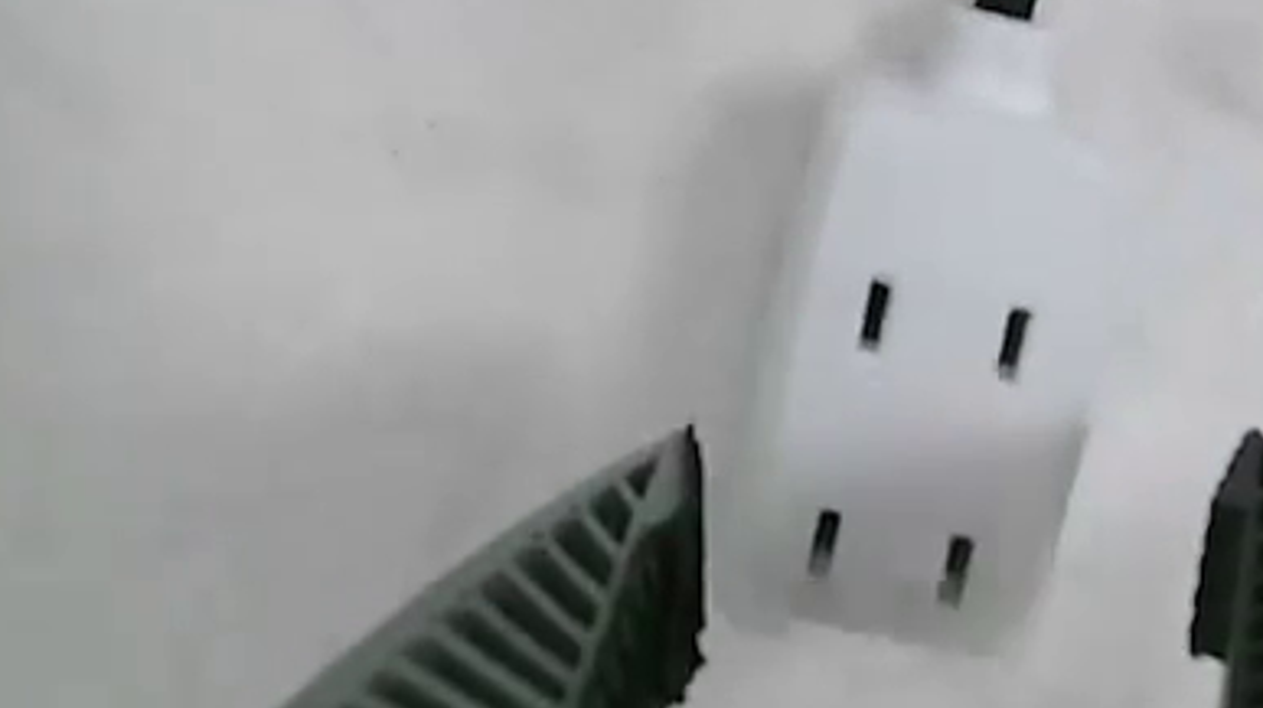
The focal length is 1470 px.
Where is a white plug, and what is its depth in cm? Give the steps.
Pixel: (944, 321)
Edge pixels: (858, 627), (1030, 24)
Apparent span = √((1030 - 858)² + (627 - 24)²) = 627 px
Real span ≈ 5.9 cm
Distance from the camera = focal length × real span / apparent span = 1470 × 5.9 / 627 = 13.8 cm
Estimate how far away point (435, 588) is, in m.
0.104
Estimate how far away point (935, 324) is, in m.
0.136
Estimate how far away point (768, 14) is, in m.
0.139
